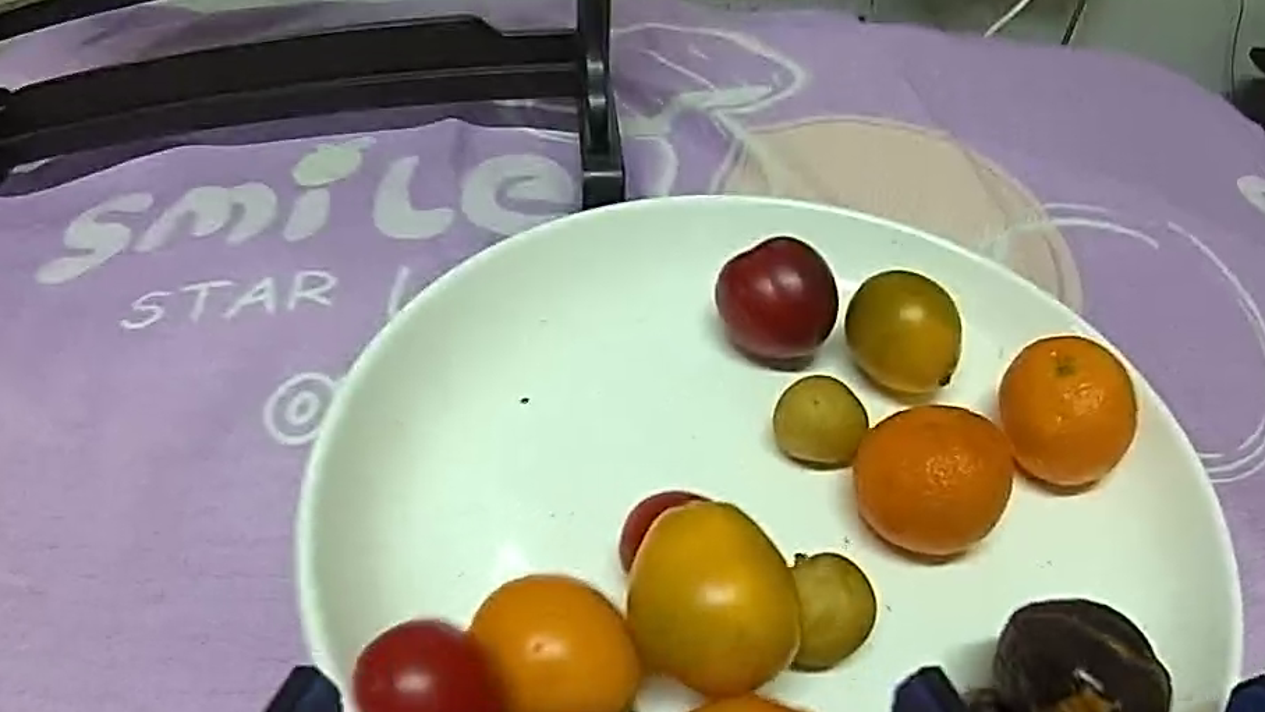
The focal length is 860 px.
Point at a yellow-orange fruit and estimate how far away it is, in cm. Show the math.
Location: (712, 599)
Edges: (673, 512), (748, 693)
Apparent size = sqrt((748 - 673)**2 + (693 - 512)**2) = 196 px
Real size ~ 4.1 cm
Depth = focal length * real size / apparent size = 860 * 4.1 / 196 = 18.0 cm
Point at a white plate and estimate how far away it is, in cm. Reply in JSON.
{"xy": [503, 401], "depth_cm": 26.3}
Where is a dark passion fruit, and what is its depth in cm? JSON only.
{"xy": [1081, 680], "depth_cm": 14.8}
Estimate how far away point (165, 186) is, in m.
0.349
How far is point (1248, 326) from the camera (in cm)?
29.5
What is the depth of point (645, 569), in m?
0.177
